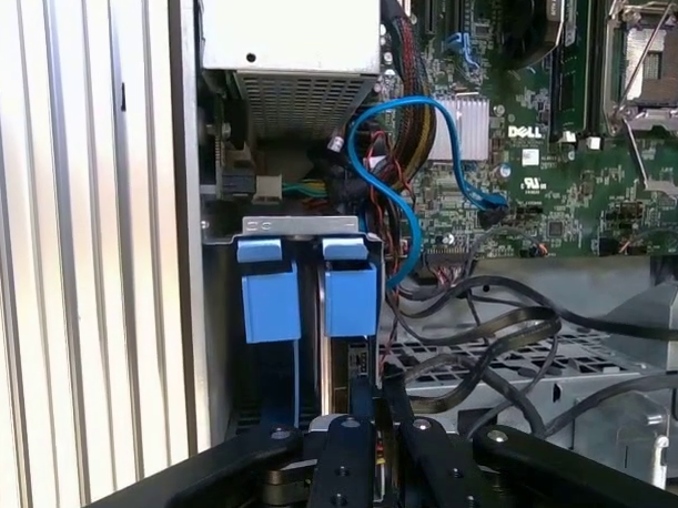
The point at (615, 42) is less than 80 centimeters from camera, true? yep
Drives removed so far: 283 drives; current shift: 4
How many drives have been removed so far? So far, 283 drives have been removed.
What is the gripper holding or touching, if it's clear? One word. Unclear
What is the depth value of the point at (235, 144)? Reply in plain English. That's 18.8 centimeters.
Can you tell how far the disk seen at (345, 344) is from the camera? Reply in plain English. It's roughly 17.8 centimeters from the lens.
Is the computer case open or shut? The computer case is open, with its insides showing.
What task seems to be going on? The gripper seems to be working on the drive bays inside a computer, perhaps to remove or insert a drive.
